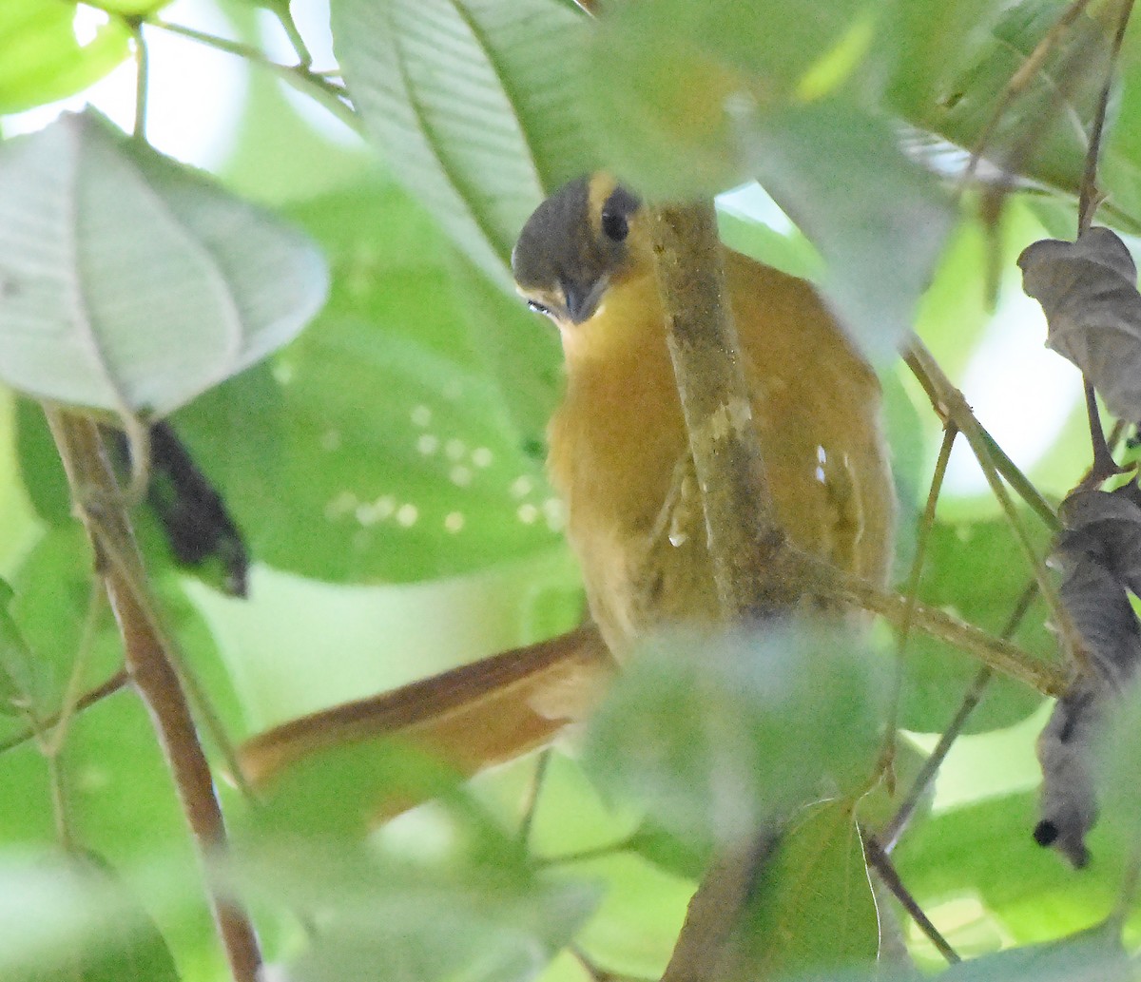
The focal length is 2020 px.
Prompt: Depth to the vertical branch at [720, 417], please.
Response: Estimated at 12.1 in.

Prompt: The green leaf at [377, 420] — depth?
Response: Depth: 16.7 in.

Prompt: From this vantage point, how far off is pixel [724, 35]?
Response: Around 9.4 in.

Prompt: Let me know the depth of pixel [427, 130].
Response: Looks like 14.5 in.

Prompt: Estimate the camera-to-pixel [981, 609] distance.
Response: Somewhere near 16.4 in.

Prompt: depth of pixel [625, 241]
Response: The depth is 18.6 in.

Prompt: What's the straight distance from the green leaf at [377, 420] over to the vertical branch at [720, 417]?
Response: Roughly 5.3 in in a straight line.

